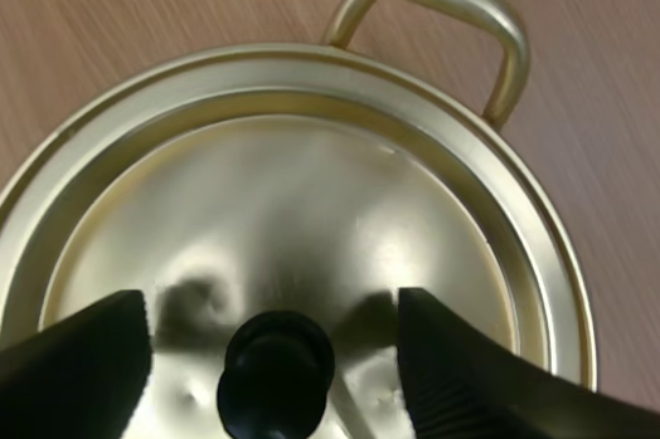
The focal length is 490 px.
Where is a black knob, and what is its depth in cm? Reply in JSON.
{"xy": [277, 379], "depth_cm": 10.6}
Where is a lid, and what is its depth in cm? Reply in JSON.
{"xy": [291, 196], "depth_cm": 14.0}
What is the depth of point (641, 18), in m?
0.209
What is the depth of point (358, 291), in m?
0.136
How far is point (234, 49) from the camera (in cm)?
13.6
